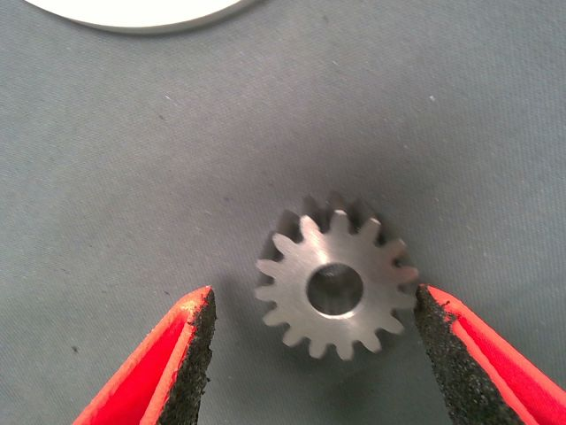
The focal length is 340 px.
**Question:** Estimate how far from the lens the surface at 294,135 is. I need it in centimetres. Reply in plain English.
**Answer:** Around 10.0 cm.

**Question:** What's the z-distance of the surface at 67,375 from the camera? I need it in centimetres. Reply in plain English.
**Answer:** Roughly 12.7 cm from the viewpoint.

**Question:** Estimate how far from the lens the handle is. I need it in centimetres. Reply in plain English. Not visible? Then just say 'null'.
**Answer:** null

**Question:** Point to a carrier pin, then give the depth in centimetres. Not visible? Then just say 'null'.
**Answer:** null

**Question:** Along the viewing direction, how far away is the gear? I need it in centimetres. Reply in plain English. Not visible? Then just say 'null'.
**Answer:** It's roughly 10.2 cm from the lens.

